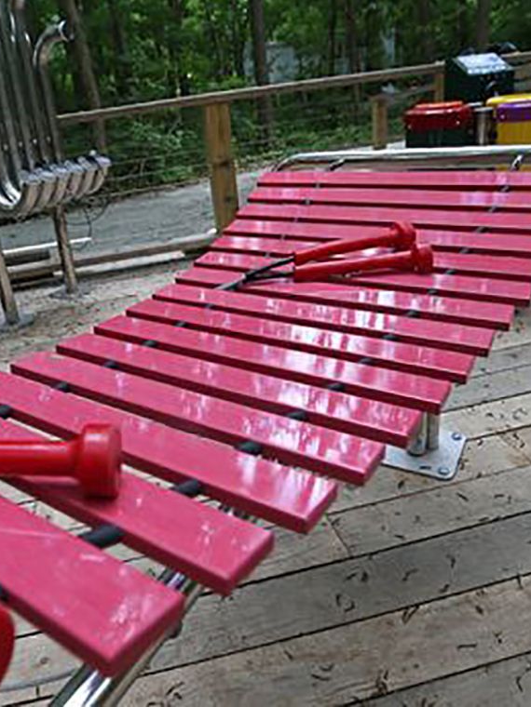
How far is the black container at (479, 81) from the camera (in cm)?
316.0
